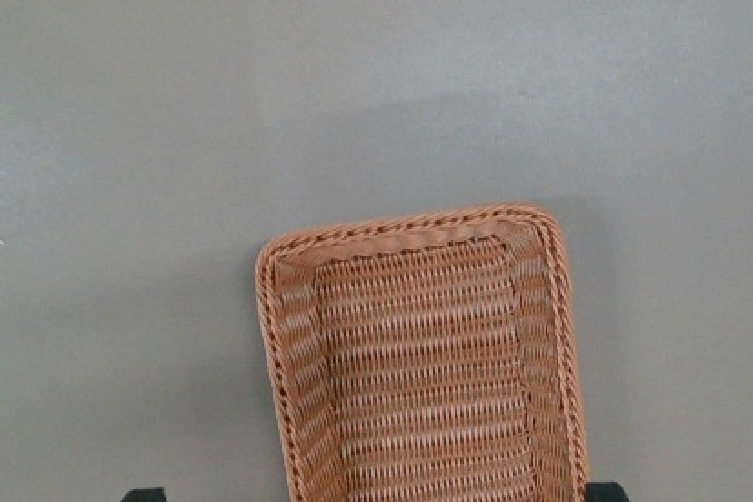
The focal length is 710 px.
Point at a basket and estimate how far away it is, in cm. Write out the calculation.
Pixel: (417, 333)
Opposite edges: (283, 436), (578, 398)
Apparent size = sqrt((578 - 283)^2 + (436 - 398)^2) = 297 px
True size ≈ 23.7 cm
Depth = focal length * true size / apparent size = 710 * 23.7 / 297 = 56.7 cm
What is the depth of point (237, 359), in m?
0.617
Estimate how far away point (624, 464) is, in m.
0.626
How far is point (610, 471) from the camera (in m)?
0.627
